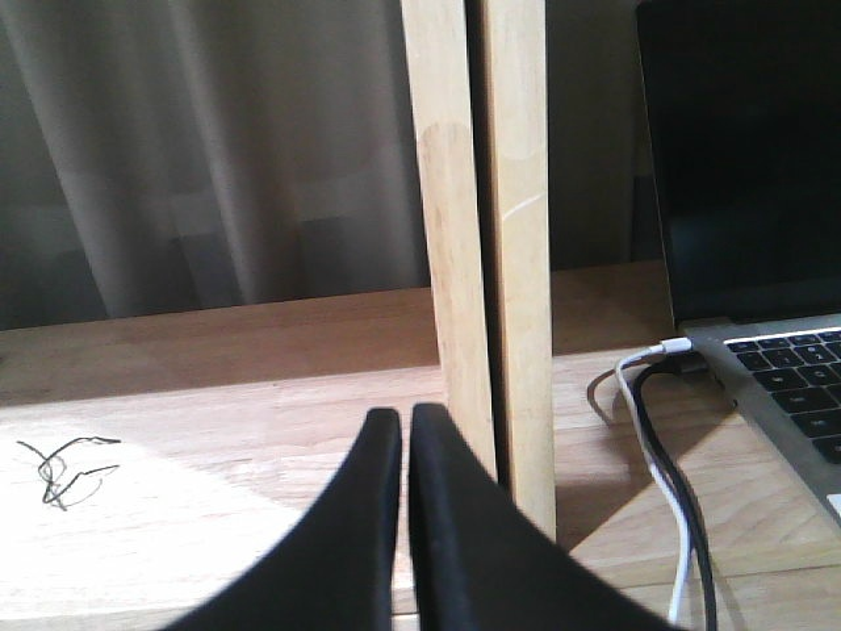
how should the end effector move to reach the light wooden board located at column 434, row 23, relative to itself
right 1.1 cm, then up 7.4 cm, then forward 10.7 cm
